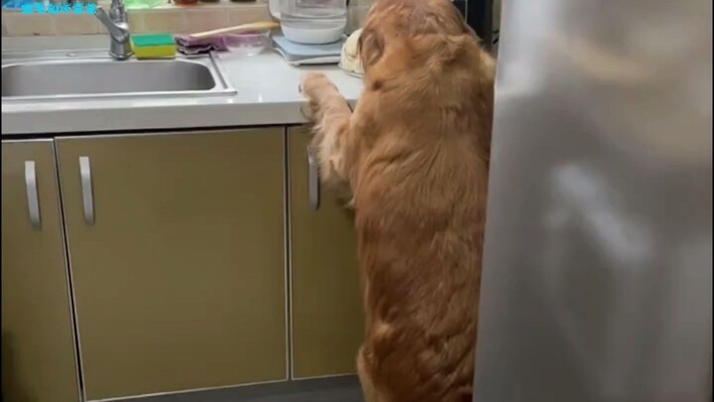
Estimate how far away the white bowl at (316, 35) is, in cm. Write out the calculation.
Endpoints: (282, 33), (343, 34)
Actual span ≈ 15.7 cm
Span in the image = √((343 - 282)² + (34 - 33)²) = 61 px
Focal length ≈ 880 px
Distance = focal length × actual span / span in the image = 880 × 15.7 / 61 = 226.5 cm
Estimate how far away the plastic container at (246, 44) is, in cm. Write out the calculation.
Endpoints: (224, 45), (269, 42)
Actual span ≈ 11.8 cm
Span in the image = √((269 - 224)² + (45 - 42)²) = 45 px
Distance = focal length × actual span / span in the image = 880 × 11.8 / 45 = 230.8 cm
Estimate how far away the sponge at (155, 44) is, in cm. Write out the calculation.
Endpoints: (131, 46), (175, 45)
Actual span ≈ 10.9 cm
Span in the image = √((175 - 131)² + (46 - 45)²) = 44 px
Distance = focal length × actual span / span in the image = 880 × 10.9 / 44 = 218.0 cm
